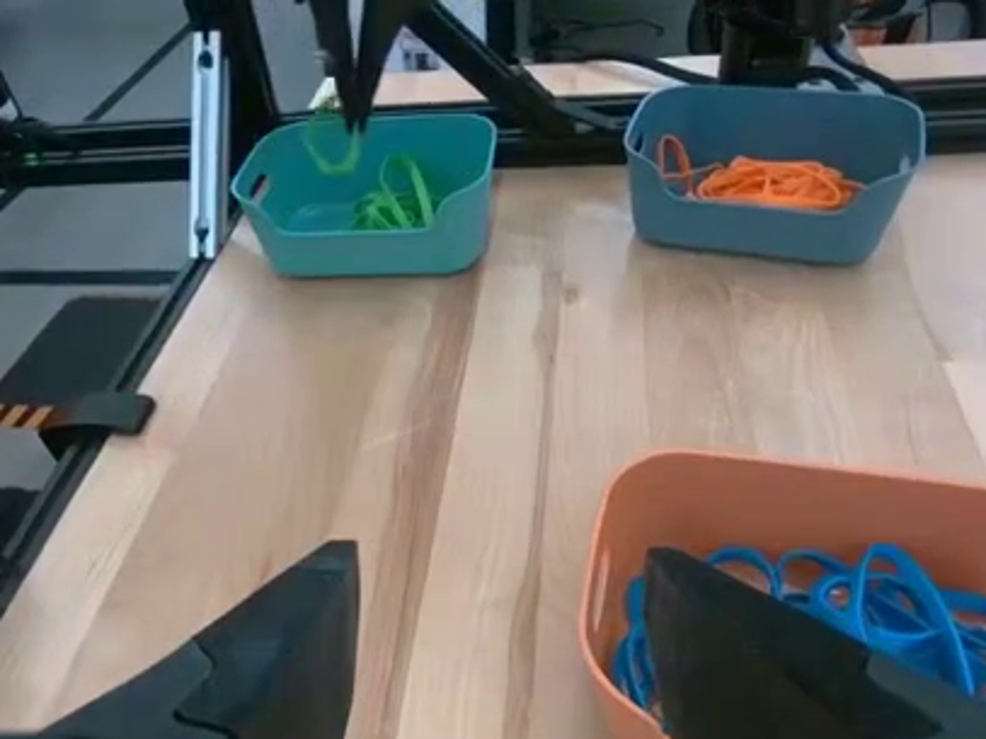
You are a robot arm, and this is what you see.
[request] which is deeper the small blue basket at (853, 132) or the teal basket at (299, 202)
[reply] teal basket
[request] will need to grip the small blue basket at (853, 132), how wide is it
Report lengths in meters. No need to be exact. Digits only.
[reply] 0.14
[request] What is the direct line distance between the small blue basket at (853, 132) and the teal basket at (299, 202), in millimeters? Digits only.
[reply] 348
